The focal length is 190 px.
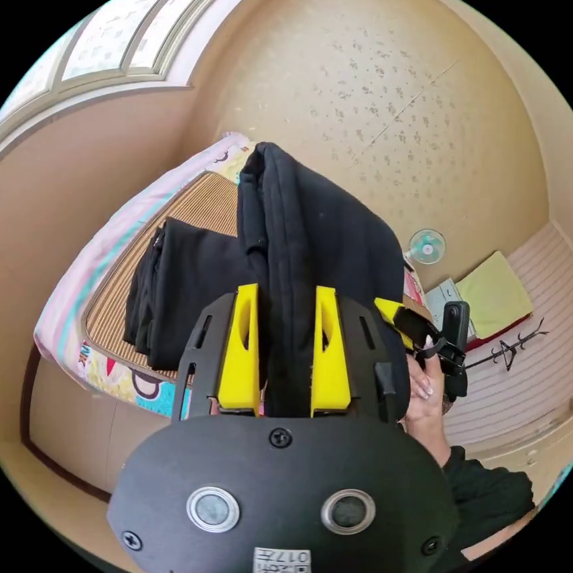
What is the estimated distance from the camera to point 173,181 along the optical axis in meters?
0.64

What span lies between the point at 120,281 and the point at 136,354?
183 millimetres

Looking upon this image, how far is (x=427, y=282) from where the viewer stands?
7.790 feet

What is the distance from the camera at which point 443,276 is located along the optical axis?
2249 mm

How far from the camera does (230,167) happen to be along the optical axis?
1.01m

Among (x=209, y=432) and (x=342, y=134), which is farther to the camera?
(x=342, y=134)

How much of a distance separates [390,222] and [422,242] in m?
0.42

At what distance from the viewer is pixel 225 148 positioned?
1.08 m

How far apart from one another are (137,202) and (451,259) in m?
3.19

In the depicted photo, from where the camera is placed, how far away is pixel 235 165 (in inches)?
41.12

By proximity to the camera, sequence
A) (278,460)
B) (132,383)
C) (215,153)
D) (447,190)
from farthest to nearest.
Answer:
(447,190) → (215,153) → (132,383) → (278,460)

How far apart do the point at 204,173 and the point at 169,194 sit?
0.897 ft

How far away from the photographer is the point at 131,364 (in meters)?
0.31

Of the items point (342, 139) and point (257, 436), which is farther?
point (342, 139)

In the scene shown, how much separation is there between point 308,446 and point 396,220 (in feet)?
7.53

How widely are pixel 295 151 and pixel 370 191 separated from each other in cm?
82.8

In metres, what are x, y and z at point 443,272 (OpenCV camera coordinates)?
(2.319, -0.222, 2.199)

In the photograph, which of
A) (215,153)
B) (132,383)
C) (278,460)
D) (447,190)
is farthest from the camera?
(447,190)

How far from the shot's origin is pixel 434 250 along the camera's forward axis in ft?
5.33

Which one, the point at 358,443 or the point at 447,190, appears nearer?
the point at 358,443

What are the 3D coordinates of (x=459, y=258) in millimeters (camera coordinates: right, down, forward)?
(2445, -417, 1976)

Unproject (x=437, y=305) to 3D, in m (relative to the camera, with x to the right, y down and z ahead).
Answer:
(2.239, 0.276, 2.245)

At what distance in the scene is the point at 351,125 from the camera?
122.1 centimetres
